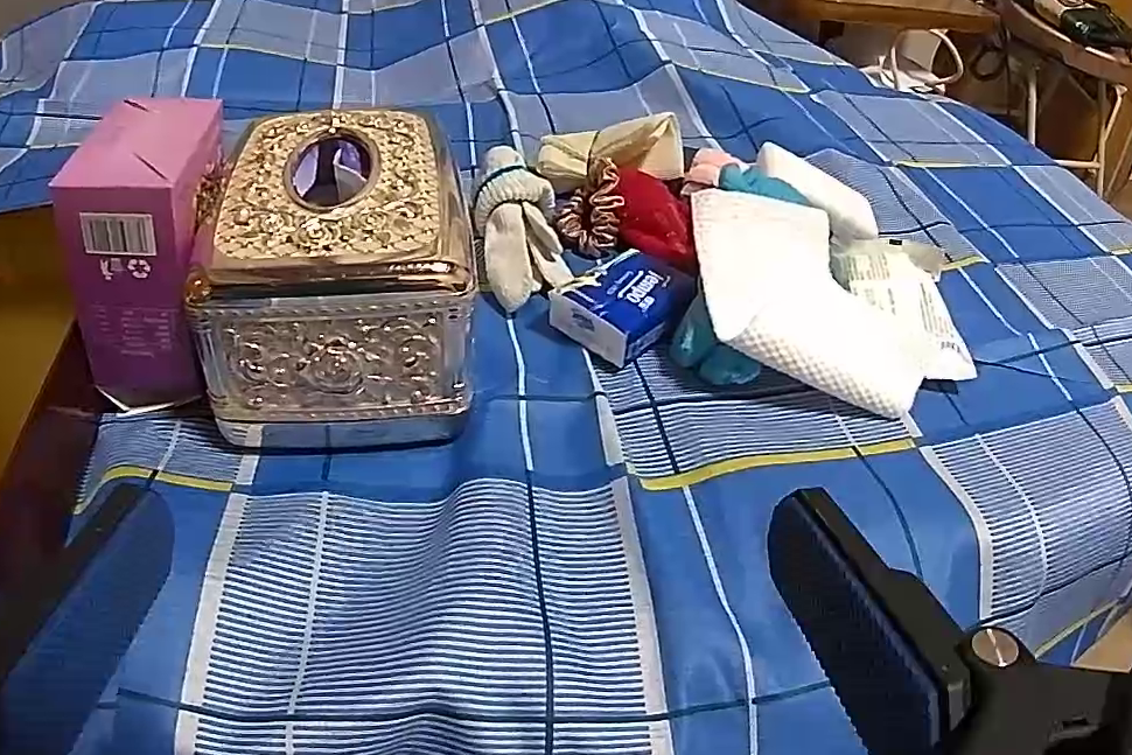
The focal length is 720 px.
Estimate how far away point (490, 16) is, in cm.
79.9
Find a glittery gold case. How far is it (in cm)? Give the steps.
Position in the image: (329, 306)
Edges: (186, 283), (474, 273)
Span in the image = √((474 - 186)² + (283 - 273)²) = 288 px
Real span ≈ 11.6 cm
Distance from the camera = focal length × real span / span in the image = 720 × 11.6 / 288 = 29.0 cm
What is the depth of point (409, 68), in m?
0.789
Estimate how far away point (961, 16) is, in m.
1.016
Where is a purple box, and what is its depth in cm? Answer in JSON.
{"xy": [134, 174], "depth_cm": 27.8}
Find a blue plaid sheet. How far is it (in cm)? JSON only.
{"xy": [517, 643], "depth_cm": 23.6}
